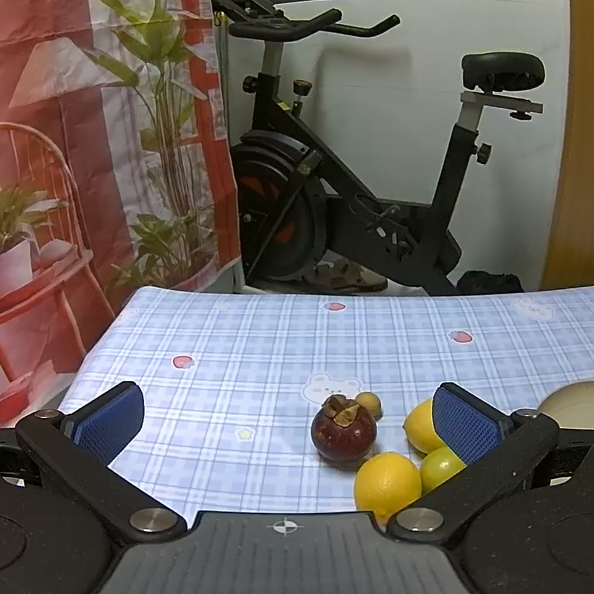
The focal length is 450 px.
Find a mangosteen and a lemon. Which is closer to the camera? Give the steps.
Mangosteen: pixel (345, 435), depth: about 37.5 cm
Lemon: pixel (387, 483), depth: about 32.2 cm
Compare the depths: 32.2 < 37.5
Closer to the camera: lemon
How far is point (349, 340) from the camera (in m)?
0.559
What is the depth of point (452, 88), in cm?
122.4
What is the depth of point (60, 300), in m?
0.895
